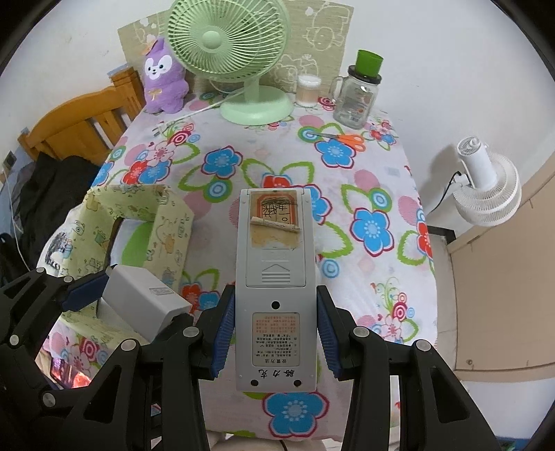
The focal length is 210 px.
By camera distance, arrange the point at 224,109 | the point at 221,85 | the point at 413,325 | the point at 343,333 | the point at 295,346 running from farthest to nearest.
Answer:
the point at 221,85
the point at 224,109
the point at 413,325
the point at 295,346
the point at 343,333

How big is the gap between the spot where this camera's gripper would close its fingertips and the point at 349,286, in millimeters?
187

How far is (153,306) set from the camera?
0.095 metres

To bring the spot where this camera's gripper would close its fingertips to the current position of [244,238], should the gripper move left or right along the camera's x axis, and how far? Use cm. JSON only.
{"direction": "left", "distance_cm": 1.9}

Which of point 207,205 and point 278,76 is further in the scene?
point 278,76

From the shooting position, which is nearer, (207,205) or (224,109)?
(207,205)

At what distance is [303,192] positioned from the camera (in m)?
0.129

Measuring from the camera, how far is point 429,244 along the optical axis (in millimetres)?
316

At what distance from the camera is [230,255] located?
11.64 inches

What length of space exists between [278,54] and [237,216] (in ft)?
0.909

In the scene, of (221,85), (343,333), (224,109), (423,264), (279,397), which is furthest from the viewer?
(221,85)

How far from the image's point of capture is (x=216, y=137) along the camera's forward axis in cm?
39.6

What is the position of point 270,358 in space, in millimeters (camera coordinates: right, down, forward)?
(-3, 64, 100)

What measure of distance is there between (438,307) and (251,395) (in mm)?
1289

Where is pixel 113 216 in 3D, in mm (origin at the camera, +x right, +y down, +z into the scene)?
(-268, -35, 276)

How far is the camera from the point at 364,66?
287 millimetres

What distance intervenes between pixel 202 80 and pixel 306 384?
0.670 m

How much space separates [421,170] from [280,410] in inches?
34.94

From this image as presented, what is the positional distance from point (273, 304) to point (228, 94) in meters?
0.536

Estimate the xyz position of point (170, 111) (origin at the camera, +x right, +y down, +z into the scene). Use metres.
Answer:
(-0.272, -0.327, 0.433)

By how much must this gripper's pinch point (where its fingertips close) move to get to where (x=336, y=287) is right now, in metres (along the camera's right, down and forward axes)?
(0.083, 0.032, 0.153)

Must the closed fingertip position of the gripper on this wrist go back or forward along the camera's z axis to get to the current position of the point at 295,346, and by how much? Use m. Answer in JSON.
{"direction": "back", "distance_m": 0.028}

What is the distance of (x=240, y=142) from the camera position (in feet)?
1.279

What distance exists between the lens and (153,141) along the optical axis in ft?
1.302

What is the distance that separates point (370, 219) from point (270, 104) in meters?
0.332

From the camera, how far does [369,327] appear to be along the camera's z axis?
0.848 feet
